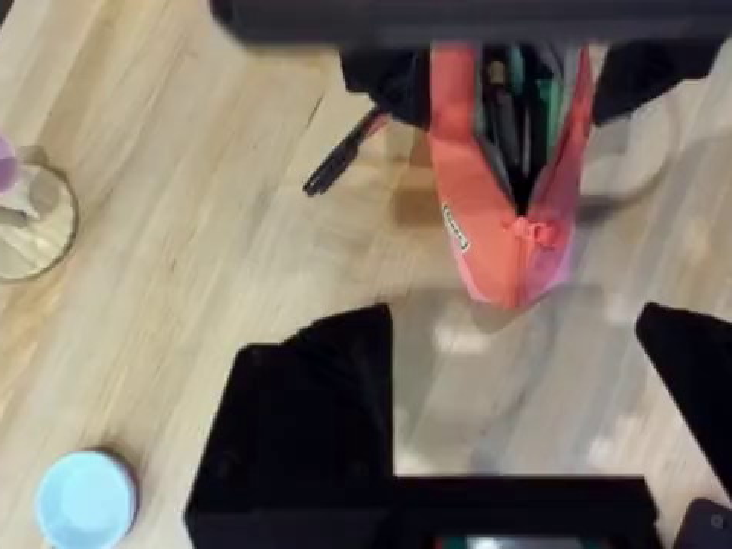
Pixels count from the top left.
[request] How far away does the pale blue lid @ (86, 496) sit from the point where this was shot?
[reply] about 17.7 inches
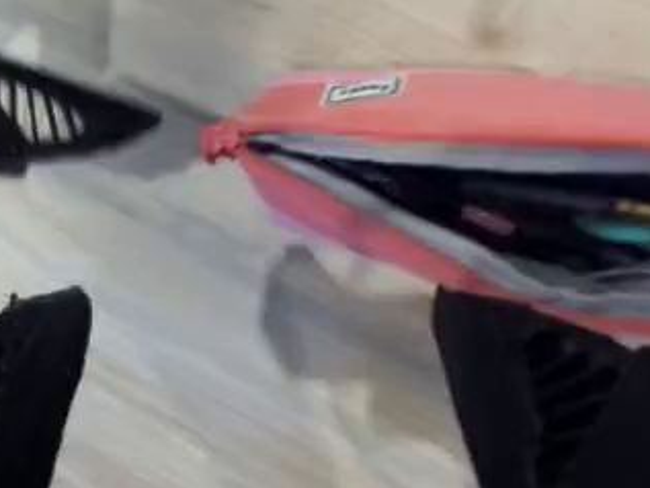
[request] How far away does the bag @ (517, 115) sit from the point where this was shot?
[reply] about 11.5 inches
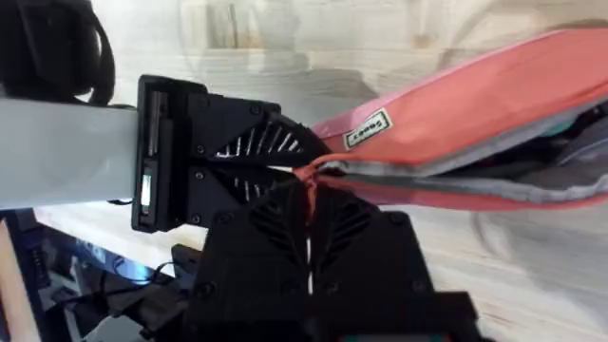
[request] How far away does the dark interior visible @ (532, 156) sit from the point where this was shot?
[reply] about 9.9 inches
